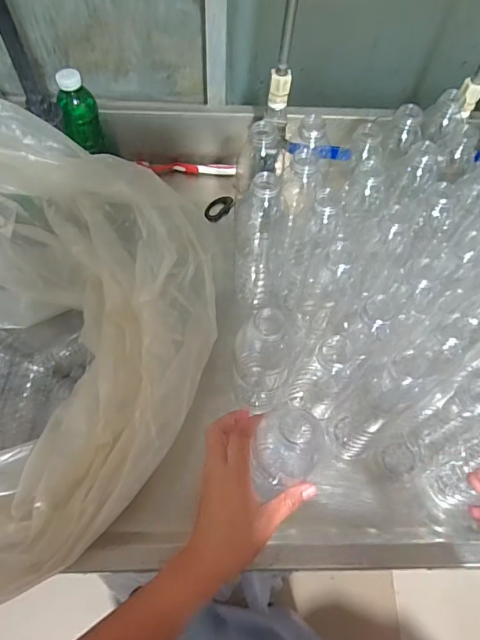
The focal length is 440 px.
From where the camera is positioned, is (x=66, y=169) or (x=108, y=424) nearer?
(x=66, y=169)

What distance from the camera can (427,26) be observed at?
665mm

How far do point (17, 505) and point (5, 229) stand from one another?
28.9 centimetres

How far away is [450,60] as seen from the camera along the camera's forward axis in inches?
27.20

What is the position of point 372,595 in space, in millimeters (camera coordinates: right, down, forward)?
(362, 752, 1213)

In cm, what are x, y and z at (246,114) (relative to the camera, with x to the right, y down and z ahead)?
(1.0, -30.8, 66.6)

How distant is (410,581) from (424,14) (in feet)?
4.299

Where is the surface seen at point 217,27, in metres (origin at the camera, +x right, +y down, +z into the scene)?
(-0.033, -0.427, 0.649)

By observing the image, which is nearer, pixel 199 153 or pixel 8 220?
pixel 8 220

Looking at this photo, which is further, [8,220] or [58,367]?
[58,367]

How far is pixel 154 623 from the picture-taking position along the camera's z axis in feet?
1.178

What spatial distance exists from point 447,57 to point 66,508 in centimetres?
80.9

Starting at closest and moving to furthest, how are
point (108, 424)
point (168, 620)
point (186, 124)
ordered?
point (168, 620) → point (108, 424) → point (186, 124)

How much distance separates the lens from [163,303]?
48.1cm

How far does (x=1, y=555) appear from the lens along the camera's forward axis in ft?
1.311

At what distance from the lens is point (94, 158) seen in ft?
1.270

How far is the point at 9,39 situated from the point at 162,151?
287mm

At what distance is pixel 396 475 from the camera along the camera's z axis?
0.533 meters

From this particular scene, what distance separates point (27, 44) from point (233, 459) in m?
0.725

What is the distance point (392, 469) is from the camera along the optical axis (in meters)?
0.536

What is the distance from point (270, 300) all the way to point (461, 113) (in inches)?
13.64

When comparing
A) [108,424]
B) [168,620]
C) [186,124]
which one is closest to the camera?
[168,620]

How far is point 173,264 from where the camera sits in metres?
0.466
